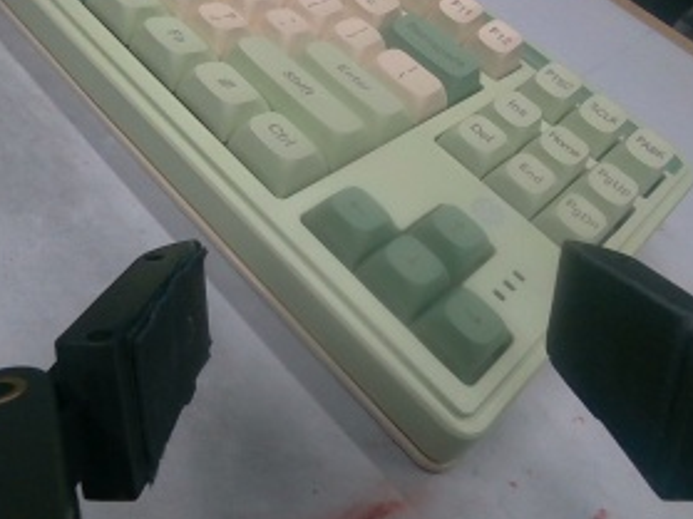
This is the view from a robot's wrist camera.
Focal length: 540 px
What's the z-distance of pixel column 3, row 23 from the camera?
A: 6 cm B: 31 cm C: 10 cm D: 18 cm
D
Which one is closer up, the arrow keys at column 413, row 269 or pixel column 31, row 43?
A: pixel column 31, row 43 B: the arrow keys at column 413, row 269
B
Estimate the true distance between pixel column 31, row 43 and the arrow keys at column 413, row 269.
A: 4 cm B: 15 cm C: 7 cm
B
For this image, is pixel column 540, row 185 less than 20 cm away from the camera?
A: No B: Yes
B
Less than 30 cm between the lens and pixel column 43, row 127?
A: Yes B: No
A
Taking depth into account, what's the distance between pixel column 3, row 23 and pixel column 540, row 185?
A: 7 cm B: 30 cm C: 18 cm D: 11 cm
C
